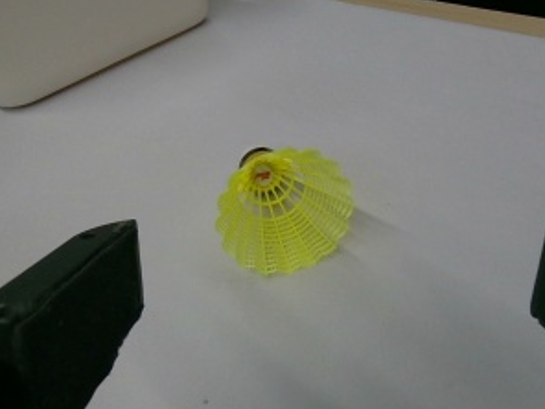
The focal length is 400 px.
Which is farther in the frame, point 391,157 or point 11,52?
point 11,52

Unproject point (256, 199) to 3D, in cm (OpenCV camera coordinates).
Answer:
(-0.8, -0.2, 22.1)

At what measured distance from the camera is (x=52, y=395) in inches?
2.56

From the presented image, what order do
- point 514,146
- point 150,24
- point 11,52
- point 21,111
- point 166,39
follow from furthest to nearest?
point 166,39, point 150,24, point 21,111, point 11,52, point 514,146

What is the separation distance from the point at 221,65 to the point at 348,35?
0.405ft

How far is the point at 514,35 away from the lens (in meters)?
0.331

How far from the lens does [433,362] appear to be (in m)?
0.154

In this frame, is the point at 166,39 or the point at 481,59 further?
the point at 166,39

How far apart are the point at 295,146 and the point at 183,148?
0.263 ft

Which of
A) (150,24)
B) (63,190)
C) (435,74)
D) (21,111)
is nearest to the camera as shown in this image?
(63,190)

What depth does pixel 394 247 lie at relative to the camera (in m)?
0.194

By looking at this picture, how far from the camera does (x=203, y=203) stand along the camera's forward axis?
241 mm

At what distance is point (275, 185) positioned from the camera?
22.3 cm

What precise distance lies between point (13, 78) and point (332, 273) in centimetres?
31.8

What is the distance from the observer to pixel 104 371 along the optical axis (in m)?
0.078

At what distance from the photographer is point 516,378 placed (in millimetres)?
144

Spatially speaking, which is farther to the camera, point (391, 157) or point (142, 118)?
point (142, 118)

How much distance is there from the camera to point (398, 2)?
0.430 m

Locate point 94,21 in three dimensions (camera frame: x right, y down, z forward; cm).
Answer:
(-15.8, -16.3, 36.3)

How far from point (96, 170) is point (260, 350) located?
0.182m

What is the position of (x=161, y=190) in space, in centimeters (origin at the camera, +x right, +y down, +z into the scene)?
(-7.0, -0.9, 25.6)

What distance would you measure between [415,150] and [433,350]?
12.9cm

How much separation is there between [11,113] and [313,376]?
352 mm
